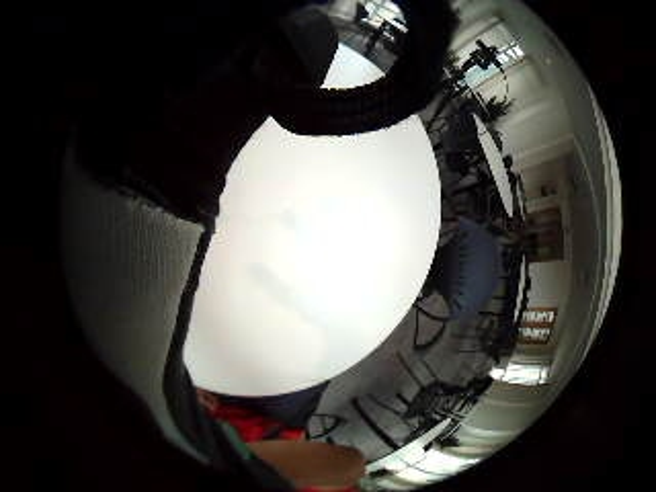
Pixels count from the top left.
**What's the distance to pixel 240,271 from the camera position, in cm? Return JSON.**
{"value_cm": 21.7}

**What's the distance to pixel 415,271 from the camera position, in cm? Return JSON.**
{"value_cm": 33.9}

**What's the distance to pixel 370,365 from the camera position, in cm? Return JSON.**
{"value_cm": 127.9}

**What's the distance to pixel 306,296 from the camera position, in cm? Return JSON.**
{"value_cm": 24.6}

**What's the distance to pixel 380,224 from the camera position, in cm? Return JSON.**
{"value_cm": 30.6}

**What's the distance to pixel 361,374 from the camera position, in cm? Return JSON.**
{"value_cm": 123.6}

